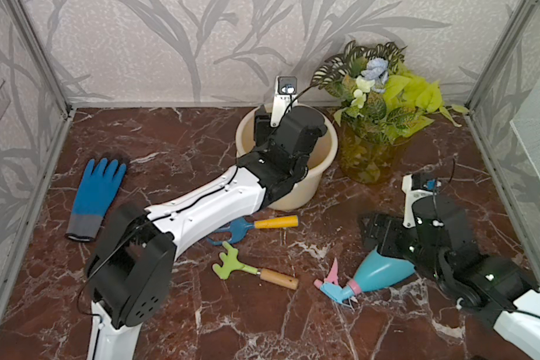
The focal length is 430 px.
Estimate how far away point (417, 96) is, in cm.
94.2
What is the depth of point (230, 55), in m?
1.149
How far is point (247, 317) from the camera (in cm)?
86.2
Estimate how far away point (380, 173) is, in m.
1.063
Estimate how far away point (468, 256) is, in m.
0.585
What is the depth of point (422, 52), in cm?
114.7
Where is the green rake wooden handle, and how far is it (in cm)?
(230, 262), 92.9 cm
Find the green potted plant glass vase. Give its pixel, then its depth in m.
(382, 103), 0.938 m
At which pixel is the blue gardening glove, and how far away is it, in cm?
(97, 187), 104.5 cm
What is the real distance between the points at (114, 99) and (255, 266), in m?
0.664
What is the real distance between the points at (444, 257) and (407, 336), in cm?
34.4
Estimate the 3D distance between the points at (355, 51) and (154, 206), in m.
0.655
